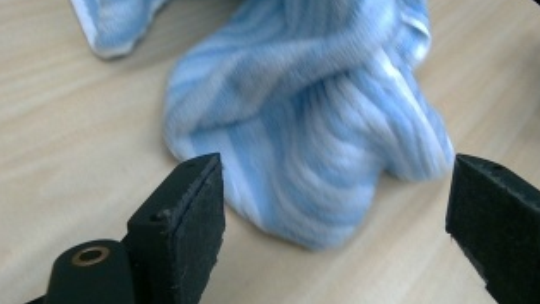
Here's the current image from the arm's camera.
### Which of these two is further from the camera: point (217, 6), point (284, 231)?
point (217, 6)

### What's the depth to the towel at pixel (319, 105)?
~163 millimetres

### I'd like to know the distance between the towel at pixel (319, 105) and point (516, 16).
~292 millimetres

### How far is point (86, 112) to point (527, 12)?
~386 millimetres

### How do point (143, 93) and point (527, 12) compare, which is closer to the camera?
point (143, 93)

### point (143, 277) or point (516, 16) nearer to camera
point (143, 277)

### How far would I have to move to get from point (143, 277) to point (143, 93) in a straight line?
~147 millimetres

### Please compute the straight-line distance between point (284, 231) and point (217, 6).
~156 millimetres

